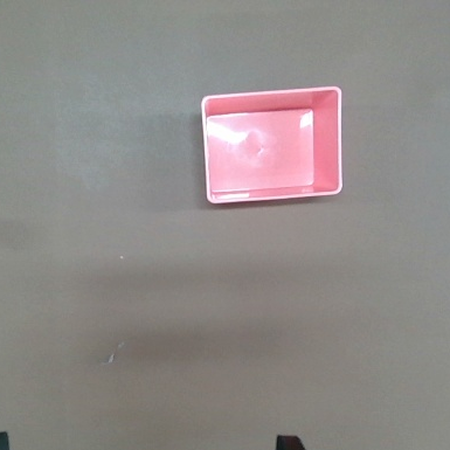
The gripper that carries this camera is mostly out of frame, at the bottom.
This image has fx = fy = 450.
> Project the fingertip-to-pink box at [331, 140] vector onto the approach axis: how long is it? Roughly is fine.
14 inches.
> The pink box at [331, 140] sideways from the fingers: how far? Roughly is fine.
Right: 7 inches.
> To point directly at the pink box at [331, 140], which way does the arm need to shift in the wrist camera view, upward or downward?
Up.
